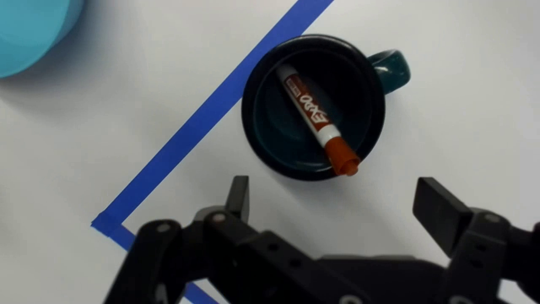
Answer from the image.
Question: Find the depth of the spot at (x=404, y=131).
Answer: 0.309 m

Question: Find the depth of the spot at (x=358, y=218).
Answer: 0.338 m

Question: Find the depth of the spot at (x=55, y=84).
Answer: 0.310 m

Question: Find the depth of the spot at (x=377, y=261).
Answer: 0.096 m

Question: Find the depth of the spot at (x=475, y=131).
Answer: 0.306 m

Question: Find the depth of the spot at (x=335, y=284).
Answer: 0.075 m

